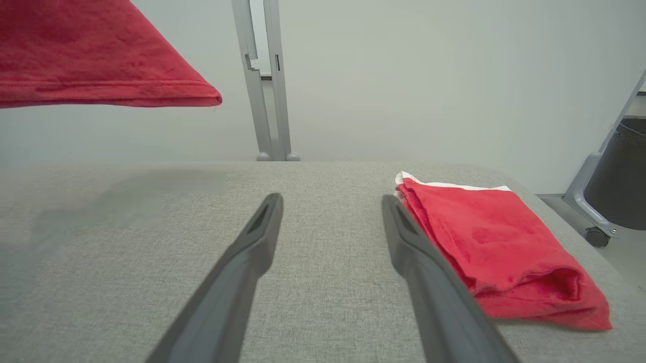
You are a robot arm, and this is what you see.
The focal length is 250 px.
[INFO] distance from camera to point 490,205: 10.7 inches.
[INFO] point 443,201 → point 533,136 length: 26.3 inches.
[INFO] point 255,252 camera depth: 3.1 inches.
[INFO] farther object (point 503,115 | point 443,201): Point 503,115.
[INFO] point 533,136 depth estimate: 27.7 inches.
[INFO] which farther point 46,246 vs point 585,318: Point 46,246.
